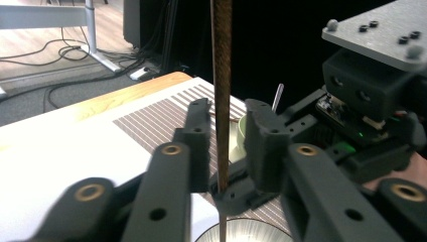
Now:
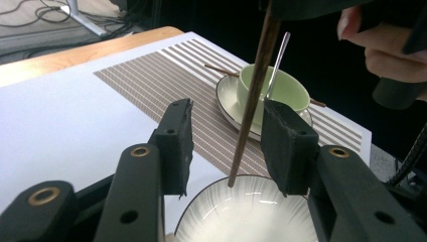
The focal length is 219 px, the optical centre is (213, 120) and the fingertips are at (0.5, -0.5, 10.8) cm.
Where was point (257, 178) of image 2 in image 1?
[252, 222]
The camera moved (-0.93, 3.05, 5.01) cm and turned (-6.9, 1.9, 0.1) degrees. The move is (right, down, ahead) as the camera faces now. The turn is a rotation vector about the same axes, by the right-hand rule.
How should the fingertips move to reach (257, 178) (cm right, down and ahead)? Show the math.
In image 1: (252, 222)
Lens distortion: small
Corrected for the turn = (252, 222) rotated by (6.9, -1.9, -0.1) degrees = (243, 191)
Shift in x = 243 - 257 = -14 px
Pixels from centre = 243 - 213 = 30 px
Depth = (focal length · move right - pixels from centre · move ahead) / shift = (219 · (-0.93) - 30 · 5.01) / (-14) = (-203.67 - 150.3) / (-14) = -353.97 / (-14) = 25.3 cm
Right of the camera = (x - centre x) · depth / focal length = (257 - 213) · 25.3 / 219 = 5.1 cm
Down from the camera = (y - centre y) · depth / focal length = (178 - 120) · 25.3 / 219 = 6.7 cm
From the fingertips = (right, down, depth) - fingertips = (5.1, 6.7, 25.3) - (0.5, -0.5, 10.8) = (4.6, 7.2, 14.5) cm
Would closing now pinch that exact spot? no
